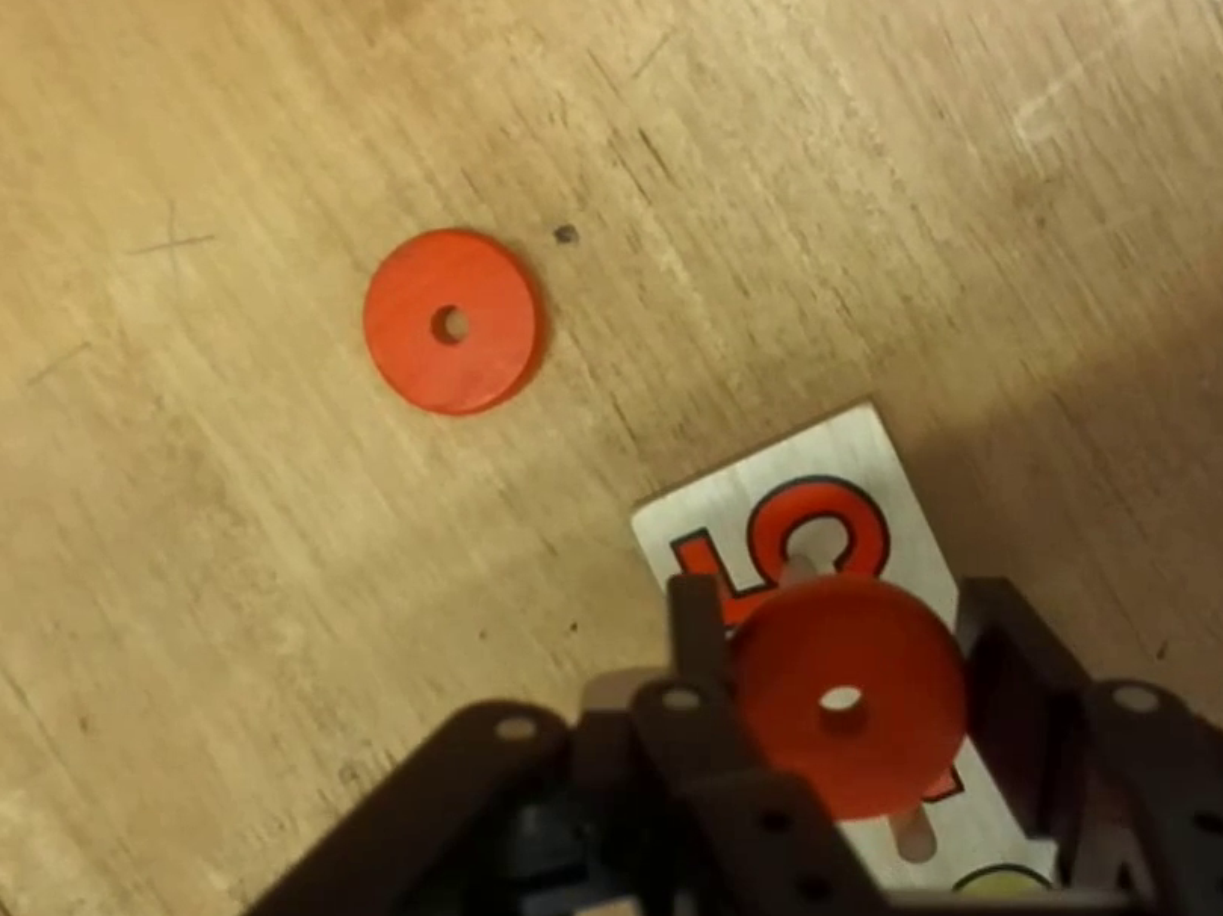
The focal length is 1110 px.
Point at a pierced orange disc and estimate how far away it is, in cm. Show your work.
Pixel: (452, 328)
Endpoints: (452, 230), (452, 413)
Apparent size = 413 - 230 = 183 px
Real size: about 3.6 cm
Depth = focal length * real size / apparent size = 1110 * 3.6 / 183 = 21.8 cm
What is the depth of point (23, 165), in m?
0.235
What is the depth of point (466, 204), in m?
0.227
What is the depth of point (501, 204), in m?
0.226
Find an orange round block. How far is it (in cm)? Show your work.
Pixel: (842, 646)
Endpoints: (759, 607), (946, 768)
Apparent size = sqrt((946 - 759)^2 + (768 - 607)^2) = 247 px
Real size: about 3.5 cm
Depth = focal length * real size / apparent size = 1110 * 3.5 / 247 = 15.7 cm
